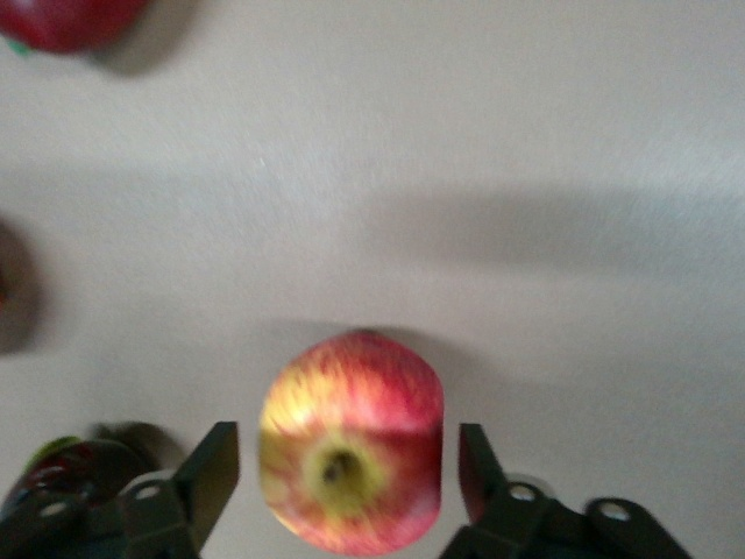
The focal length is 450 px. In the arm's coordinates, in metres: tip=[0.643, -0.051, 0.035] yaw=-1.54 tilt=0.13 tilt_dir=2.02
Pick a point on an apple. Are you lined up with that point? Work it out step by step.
Apple: pixel (350, 443)
Where the gripper would land: (347, 455)
Offset right in the image ≈ 0.007 m
Offset up in the image ≈ 0.018 m
Image right, in the arm's axes = (cos(yaw), sin(yaw)) = (cos(-1.54), sin(-1.54)) = (0.031, -1.000)
Image up, in the arm's axes = (-sin(yaw), cos(yaw)) = (1.000, 0.031)
Move = offset right * image right + offset up * image up = 0.007 * (0.031, -1.000) + 0.018 * (1.000, 0.031) = (0.018, -0.006) m
Target = tip + move = (0.643, -0.051) + (0.018, -0.006) = (0.661, -0.057) m
Distance to move = sqrt(0.018^2 + (-0.006)^2) = 0.019 m
Lined up (within 0.02 m)? 0.019 < 0.02, so yes
